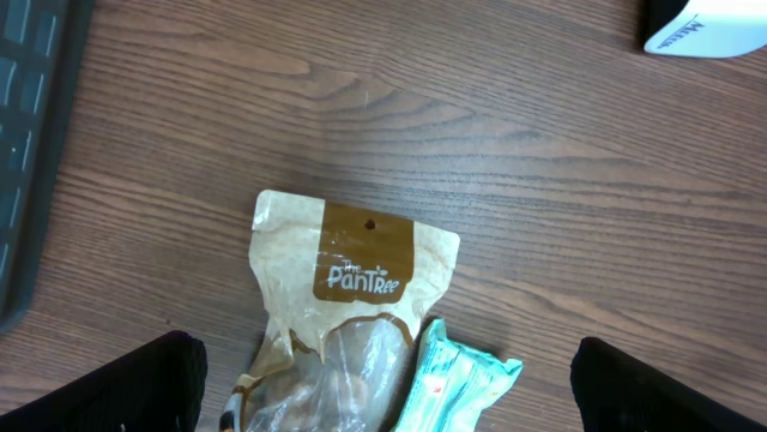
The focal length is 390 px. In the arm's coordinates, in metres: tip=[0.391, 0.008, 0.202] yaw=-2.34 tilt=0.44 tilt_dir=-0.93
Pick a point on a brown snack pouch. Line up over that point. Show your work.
Brown snack pouch: at (352, 265)
Where the gripper would land: (365, 264)
Offset right in the picture: about -0.008 m
Offset up in the picture: about -0.001 m
Picture right, in the arm's axes = (cos(yaw), sin(yaw)) = (cos(-2.34), sin(-2.34)) = (-0.696, -0.718)
Picture up, in the arm's axes = (-sin(yaw), cos(yaw)) = (0.718, -0.696)
Move = offset right * picture right + offset up * picture up = -0.008 * (-0.696, -0.718) + (-0.001) * (0.718, -0.696) = (0.005, 0.006) m
Goal = tip + move = (0.391, 0.008) + (0.005, 0.006) = (0.396, 0.014) m
Distance to move = sqrt(0.005^2 + 0.006^2) = 0.008 m
Lined up already (within 0.02 m)? 0.008 < 0.02, so yes
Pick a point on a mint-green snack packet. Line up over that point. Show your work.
Mint-green snack packet: at (464, 378)
Where the gripper would land: (365, 264)
Offset right in the picture: about 0.071 m
Offset up in the picture: about -0.083 m
Picture right, in the arm's axes = (cos(yaw), sin(yaw)) = (cos(-2.34), sin(-2.34)) = (-0.696, -0.718)
Picture up, in the arm's axes = (-sin(yaw), cos(yaw)) = (0.718, -0.696)
Move = offset right * picture right + offset up * picture up = 0.071 * (-0.696, -0.718) + (-0.083) * (0.718, -0.696) = (-0.109, 0.007) m
Goal = tip + move = (0.391, 0.008) + (-0.109, 0.007) = (0.282, 0.015) m
Distance to move = sqrt((-0.109)^2 + 0.007^2) = 0.109 m
Lined up already (within 0.02 m)? 0.109 >= 0.02, so no
